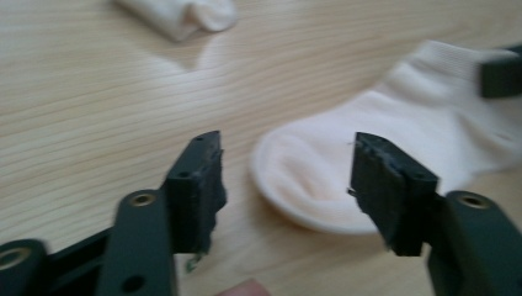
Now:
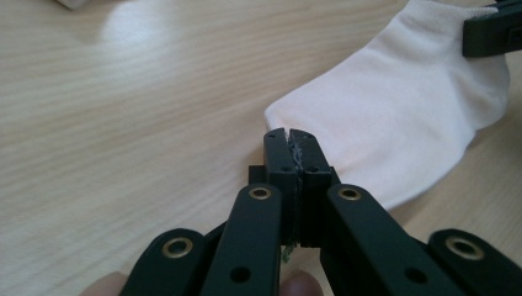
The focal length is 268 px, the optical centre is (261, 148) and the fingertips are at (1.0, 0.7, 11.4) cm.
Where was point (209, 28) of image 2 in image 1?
[291, 57]
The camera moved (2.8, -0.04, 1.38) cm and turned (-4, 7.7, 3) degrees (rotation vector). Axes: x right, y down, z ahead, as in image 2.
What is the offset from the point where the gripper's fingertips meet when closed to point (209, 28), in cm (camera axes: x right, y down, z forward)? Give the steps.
In image 1: (291, 57)
Lens distortion: small
Without the rotation = (291, 57) rotated by (4, -7.7, -3) degrees = (250, 36)
Parallax in x = 250 - 209 = 41 px
Pixels from centre = 250 - 261 = -11 px
Depth = (focal length × move right - pixels from centre × move ahead) / parallax = (268 × 2.8 - (-11) × 1.38) / 41 = (750.4 - (-15.18)) / 41 = 765.58 / 41 = 18.7 cm
Right of the camera = (x - centre x) × depth / focal length = (209 - 261) × 18.7 / 268 = -3.6 cm
Down from the camera = (y - centre y) × depth / focal length = (28 - 148) × 18.7 / 268 = -8.4 cm
From the fingertips = (right, down, depth) - fingertips = (-3.6, -8.4, 18.7) - (1.0, 0.7, 11.4) = (-4.6, -9.1, 7.3) cm
Between the fingers? no
